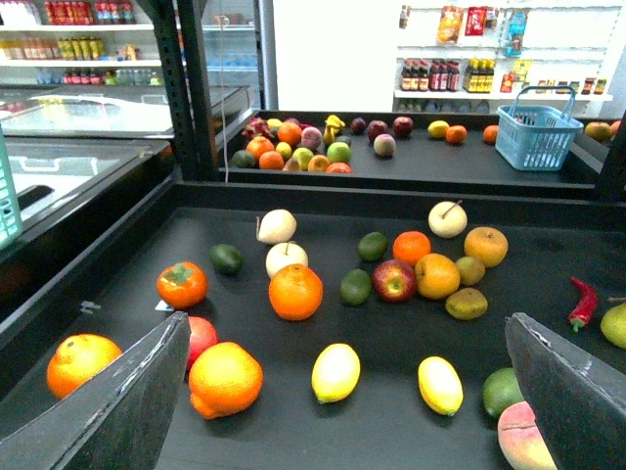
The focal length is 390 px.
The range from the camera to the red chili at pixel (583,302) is 756 millimeters.
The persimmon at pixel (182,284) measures 87 millimeters across.
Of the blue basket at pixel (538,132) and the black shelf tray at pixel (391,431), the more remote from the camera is the blue basket.
